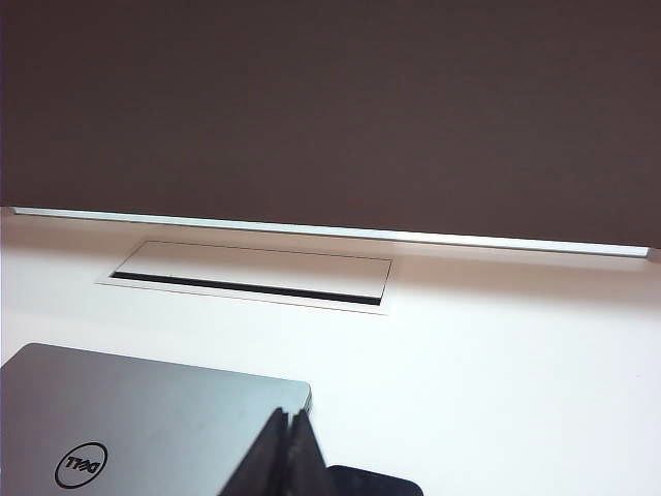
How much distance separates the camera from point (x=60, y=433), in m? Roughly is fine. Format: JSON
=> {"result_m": 0.41}
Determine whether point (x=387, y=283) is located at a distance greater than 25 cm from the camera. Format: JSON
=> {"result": true}
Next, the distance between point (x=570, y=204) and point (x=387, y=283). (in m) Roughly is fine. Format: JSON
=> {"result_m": 0.23}
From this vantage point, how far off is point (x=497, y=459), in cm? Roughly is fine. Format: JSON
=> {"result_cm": 38}
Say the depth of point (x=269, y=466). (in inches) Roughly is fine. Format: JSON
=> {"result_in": 3}
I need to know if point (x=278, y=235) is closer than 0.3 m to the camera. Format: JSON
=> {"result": false}
